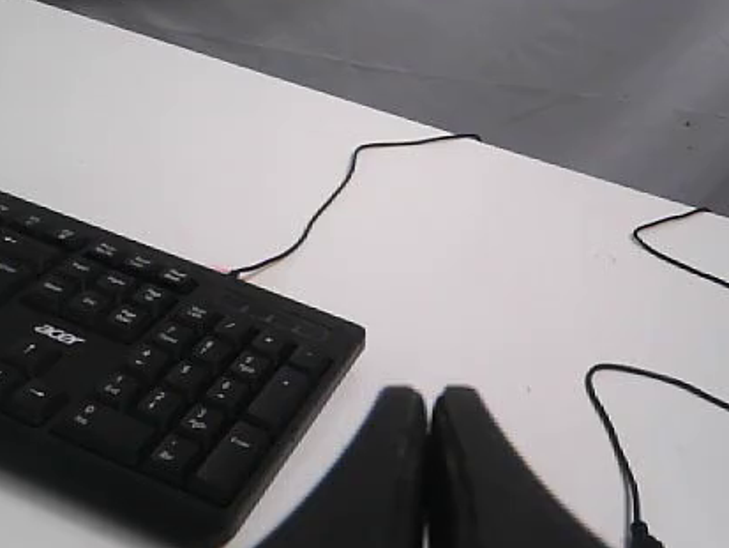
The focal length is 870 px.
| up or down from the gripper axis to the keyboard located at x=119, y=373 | down |
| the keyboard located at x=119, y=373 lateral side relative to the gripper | left |
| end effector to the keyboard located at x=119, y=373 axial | 22.1 centimeters |
